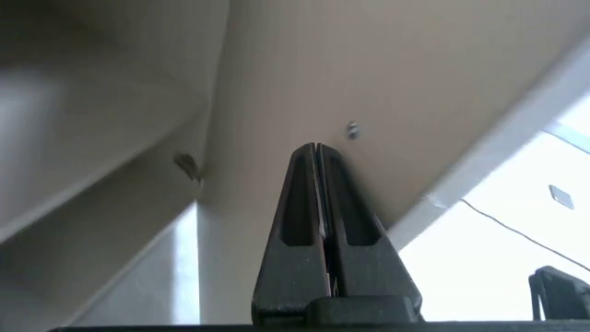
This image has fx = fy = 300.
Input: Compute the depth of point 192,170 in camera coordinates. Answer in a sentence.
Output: The z-distance from the camera to point 192,170 is 60.4 centimetres.
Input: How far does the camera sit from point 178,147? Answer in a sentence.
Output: In this image, the depth of point 178,147 is roughly 57.8 centimetres.
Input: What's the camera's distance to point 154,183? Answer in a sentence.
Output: The camera is separated from point 154,183 by 60.4 centimetres.
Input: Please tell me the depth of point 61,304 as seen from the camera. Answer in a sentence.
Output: The camera's distance to point 61,304 comes out to 42.7 centimetres.
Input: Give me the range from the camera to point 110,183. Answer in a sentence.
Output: Point 110,183 has a depth from the camera of 56.3 centimetres.
